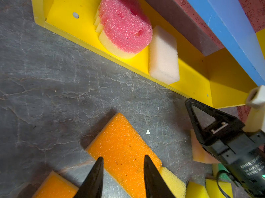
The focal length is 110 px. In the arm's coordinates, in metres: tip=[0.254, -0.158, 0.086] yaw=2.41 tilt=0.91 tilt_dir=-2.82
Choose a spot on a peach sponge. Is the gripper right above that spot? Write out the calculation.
Peach sponge: pixel (198, 150)
Going straight down, the gripper lands at: (98, 153)
Gap right in the image ≈ 0.258 m
Gap up in the image ≈ -0.015 m (measured parallel to the ground, though from here the point appears above the landing spot)
Image right, in the arm's axes = (cos(yaw), sin(yaw)) = (cos(2.41), sin(2.41)) = (-0.744, 0.668)
Image up, in the arm's axes = (-sin(yaw), cos(yaw)) = (-0.668, -0.744)
Move = gap right × image right + gap up × image up = 0.258 × (-0.744, 0.668) + (-0.015) × (-0.668, -0.744) = (-0.182, 0.184) m
Goal = tip + move = (0.254, -0.158) + (-0.182, 0.184) = (0.072, 0.026) m
Length of the move = √((-0.182)² + 0.184²) = 0.259 m
Lined up (within 0.02 m)? 0.259 ≥ 0.02, so no
